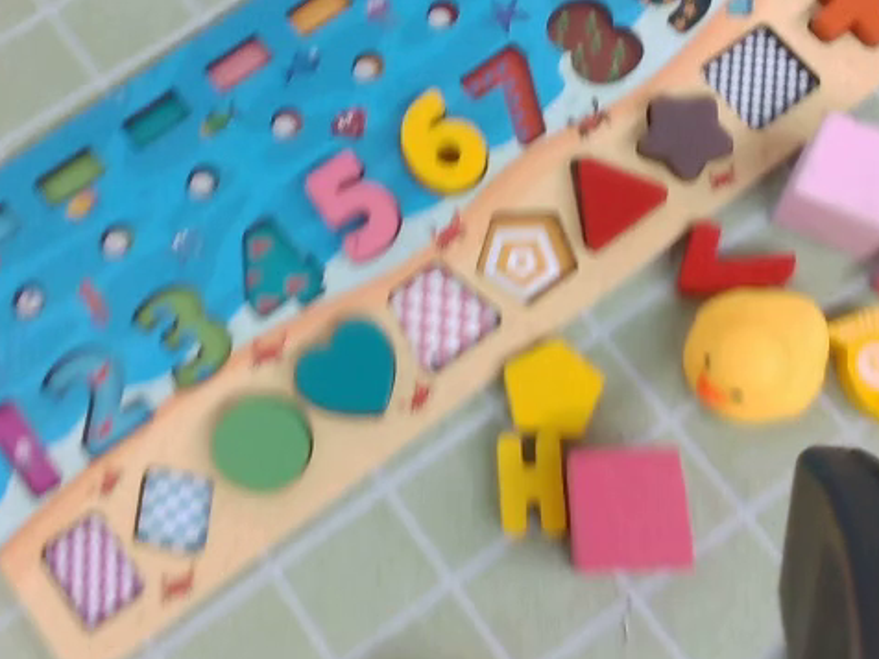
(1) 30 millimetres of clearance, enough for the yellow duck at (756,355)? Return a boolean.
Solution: False
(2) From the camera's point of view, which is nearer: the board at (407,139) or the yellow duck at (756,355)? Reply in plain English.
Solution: Should be the yellow duck.
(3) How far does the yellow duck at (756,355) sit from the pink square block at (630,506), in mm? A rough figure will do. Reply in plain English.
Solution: Close to 63 millimetres.
